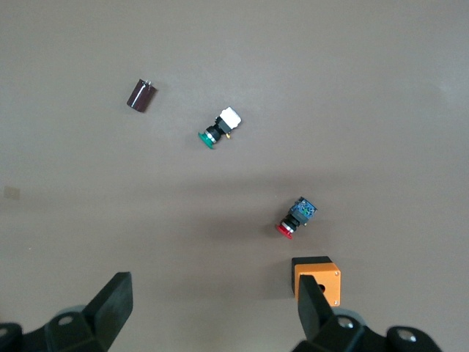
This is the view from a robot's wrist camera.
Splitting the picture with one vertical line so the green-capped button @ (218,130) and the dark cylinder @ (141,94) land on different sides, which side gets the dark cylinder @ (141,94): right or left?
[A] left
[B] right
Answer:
A
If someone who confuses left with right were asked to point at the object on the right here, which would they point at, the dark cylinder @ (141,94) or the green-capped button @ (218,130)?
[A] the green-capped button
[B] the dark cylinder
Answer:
B
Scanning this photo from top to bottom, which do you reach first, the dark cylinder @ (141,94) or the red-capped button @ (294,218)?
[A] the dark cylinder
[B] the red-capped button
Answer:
A
